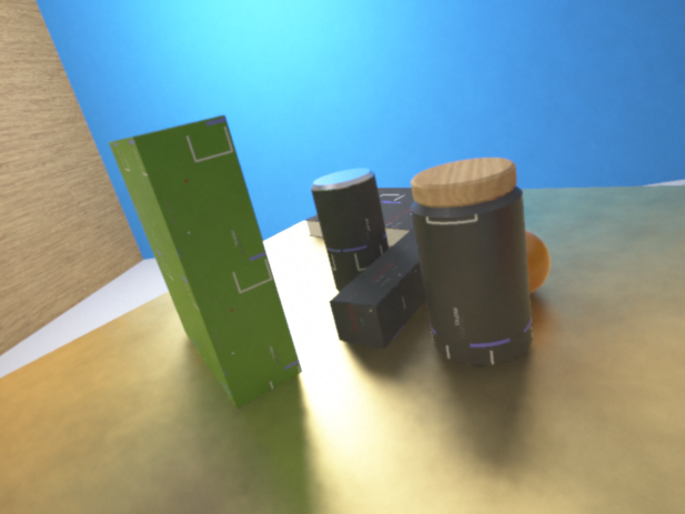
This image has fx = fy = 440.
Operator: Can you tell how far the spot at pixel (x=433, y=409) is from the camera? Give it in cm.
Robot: Approx. 28.5 cm
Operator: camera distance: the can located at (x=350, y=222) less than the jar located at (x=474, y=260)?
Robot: No
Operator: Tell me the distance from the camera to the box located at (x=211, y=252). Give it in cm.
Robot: Approx. 29.4 cm
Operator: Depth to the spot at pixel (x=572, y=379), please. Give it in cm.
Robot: Approx. 28.3 cm
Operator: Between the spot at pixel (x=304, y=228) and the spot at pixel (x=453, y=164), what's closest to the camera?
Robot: The spot at pixel (x=453, y=164)
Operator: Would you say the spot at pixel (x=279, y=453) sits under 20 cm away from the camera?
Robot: No
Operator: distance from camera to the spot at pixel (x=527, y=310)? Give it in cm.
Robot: Approx. 30.4 cm
